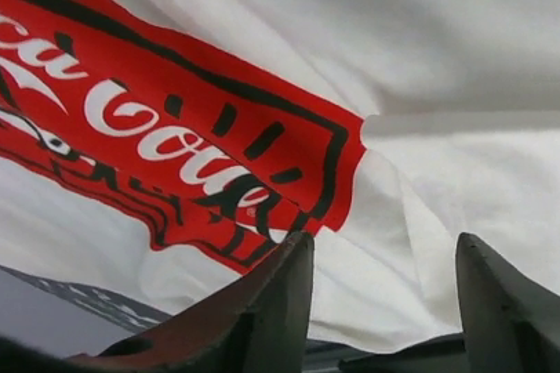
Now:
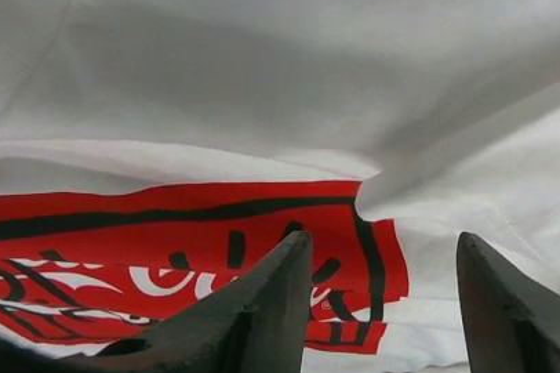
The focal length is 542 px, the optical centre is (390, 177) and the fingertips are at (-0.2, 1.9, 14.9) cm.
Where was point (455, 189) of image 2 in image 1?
[438, 157]
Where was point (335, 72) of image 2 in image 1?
[409, 16]
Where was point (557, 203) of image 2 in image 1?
[507, 205]
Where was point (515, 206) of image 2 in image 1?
[476, 192]
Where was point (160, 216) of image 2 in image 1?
[175, 58]
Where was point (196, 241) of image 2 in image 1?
[196, 95]
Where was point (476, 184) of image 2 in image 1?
[458, 160]
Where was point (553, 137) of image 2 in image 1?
[534, 151]
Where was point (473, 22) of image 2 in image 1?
[529, 33]
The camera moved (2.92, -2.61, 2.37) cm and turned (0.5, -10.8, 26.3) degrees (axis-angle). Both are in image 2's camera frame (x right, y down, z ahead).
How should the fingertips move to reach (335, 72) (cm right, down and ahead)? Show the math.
Same point in image 1: (409, 16)
Lens distortion: small
With the camera's turn undone = (409, 16) rotated by (-0.5, 10.8, -26.3) degrees = (435, 4)
Parallax in x = 435 − 335 = 100 px
Pixels from centre = 435 − 390 = 45 px
Depth = (focal length × move right − pixels from centre × move ahead) / parallax = (542 × 2.92 − 45 × 2.37) / 100 = (1582.64 − 106.65) / 100 = 1475.99 / 100 = 14.8 cm
Right of the camera = (x − centre x) × depth / focal length = (335 − 390) × 14.8 / 542 = -1.5 cm
Down from the camera = (y − centre y) × depth / focal length = (72 − 177) × 14.8 / 542 = -2.9 cm
Offset = (right, down, depth) − fingertips = (-1.5, -2.9, 14.8) − (-0.2, 1.9, 14.9) = (-1.3, -4.8, -0.1) cm
Would closing now pinch that exact spot? no
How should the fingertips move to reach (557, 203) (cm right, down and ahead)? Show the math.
Same point in image 1: (507, 205)
Lens distortion: small
With the camera's turn undone = (507, 205) rotated by (-0.5, 10.8, -26.3) degrees = (618, 129)
Parallax in y = 129 − 203 = -74 px
Pixels from centre = 129 − 177 = -48 px
Depth = (focal length × move down − pixels from centre × move ahead) / parallax = (542 × (-2.61) − (-48) × 2.37) / (-74) = (-1414.62 − (-113.76)) / (-74) = -1300.86 / (-74) = 17.6 cm
Right of the camera = (x − centre x) × depth / focal length = (557 − 390) × 17.6 / 542 = 5.4 cm
Down from the camera = (y − centre y) × depth / focal length = (203 − 177) × 17.6 / 542 = 0.8 cm
Offset = (right, down, depth) − fingertips = (5.4, 0.8, 17.6) − (-0.2, 1.9, 14.9) = (5.6, -1.1, 2.7) cm
Would closing now pinch that exact spot? no
